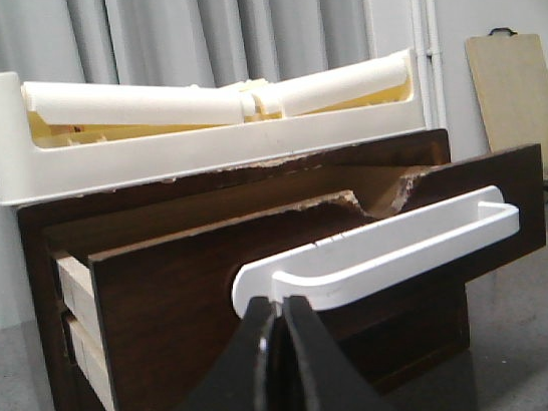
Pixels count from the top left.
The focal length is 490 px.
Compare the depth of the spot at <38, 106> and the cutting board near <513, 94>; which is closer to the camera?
The spot at <38, 106>.
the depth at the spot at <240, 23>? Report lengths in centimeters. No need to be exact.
94 cm.
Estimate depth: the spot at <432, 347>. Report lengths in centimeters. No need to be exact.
44 cm.
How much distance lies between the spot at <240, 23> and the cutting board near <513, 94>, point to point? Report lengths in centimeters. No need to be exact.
84 cm.
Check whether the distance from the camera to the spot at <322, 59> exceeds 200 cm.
No.
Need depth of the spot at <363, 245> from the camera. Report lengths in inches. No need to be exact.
10 in.
